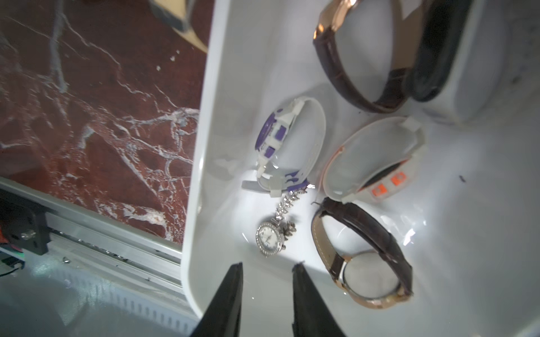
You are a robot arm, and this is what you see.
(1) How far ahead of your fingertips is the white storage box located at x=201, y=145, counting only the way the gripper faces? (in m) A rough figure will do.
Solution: approximately 0.02 metres
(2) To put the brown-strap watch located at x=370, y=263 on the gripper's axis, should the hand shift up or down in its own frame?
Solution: down
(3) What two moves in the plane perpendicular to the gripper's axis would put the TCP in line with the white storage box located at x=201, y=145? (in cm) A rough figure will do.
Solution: left by 3 centimetres; up by 6 centimetres
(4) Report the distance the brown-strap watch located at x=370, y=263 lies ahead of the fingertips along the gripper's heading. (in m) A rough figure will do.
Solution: approximately 0.04 metres
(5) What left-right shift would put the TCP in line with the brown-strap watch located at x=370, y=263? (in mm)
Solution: right by 81 millimetres
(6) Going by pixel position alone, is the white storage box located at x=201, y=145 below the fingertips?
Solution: no
